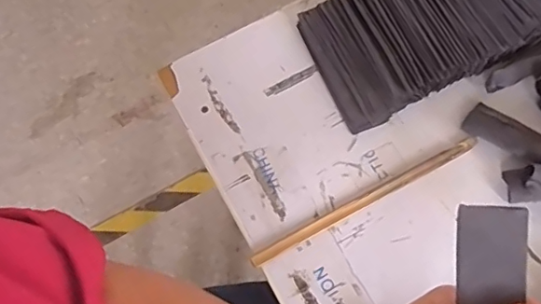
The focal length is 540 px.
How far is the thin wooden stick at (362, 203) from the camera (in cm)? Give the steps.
Opposite edges: (251, 262), (475, 139)
True span ≈ 26.8 cm
Apparent span = √((475 − 251)² + (262 − 139)²) = 256 px
Distance from the camera = focal length × true span ÷ apparent span = 540 × 26.8 ÷ 256 = 56.5 cm
